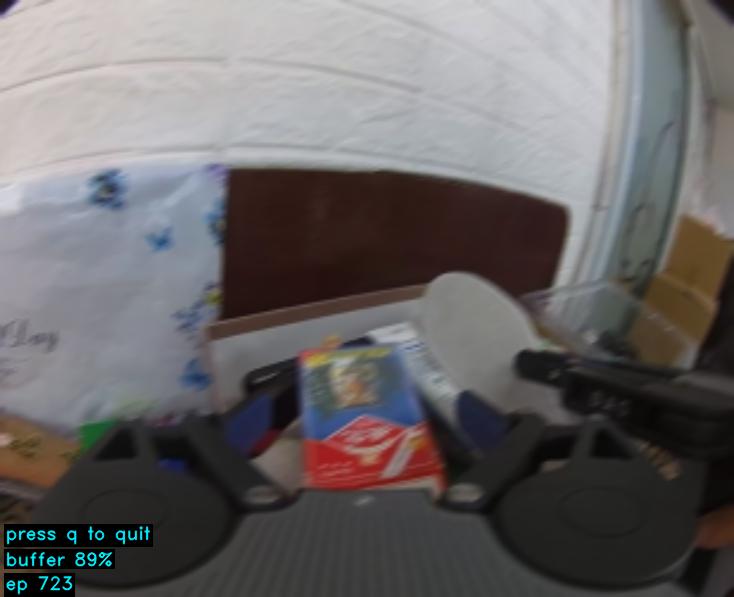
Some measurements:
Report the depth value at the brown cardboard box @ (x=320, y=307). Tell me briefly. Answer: About 0.287m from the camera.
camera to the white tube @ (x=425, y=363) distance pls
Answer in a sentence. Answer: I'd say 0.211m.
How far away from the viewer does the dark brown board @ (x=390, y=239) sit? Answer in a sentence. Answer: It's roughly 0.307m from the lens.
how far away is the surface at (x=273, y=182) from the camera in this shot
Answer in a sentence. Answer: The camera is 0.235m from the surface at (x=273, y=182).
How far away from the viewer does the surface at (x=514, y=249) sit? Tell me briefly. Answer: 0.401m.
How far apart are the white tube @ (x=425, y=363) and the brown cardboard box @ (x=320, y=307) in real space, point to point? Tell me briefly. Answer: Estimated: 0.112m.
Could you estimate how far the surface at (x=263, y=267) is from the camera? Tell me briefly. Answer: Roughly 0.262m from the viewpoint.
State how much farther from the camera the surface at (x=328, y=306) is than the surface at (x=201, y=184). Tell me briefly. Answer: 0.081m more distance.
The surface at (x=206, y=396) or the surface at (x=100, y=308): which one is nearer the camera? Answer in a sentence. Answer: It's the surface at (x=100, y=308).
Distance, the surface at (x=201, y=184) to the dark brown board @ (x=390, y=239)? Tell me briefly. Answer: Approximately 0.172m.
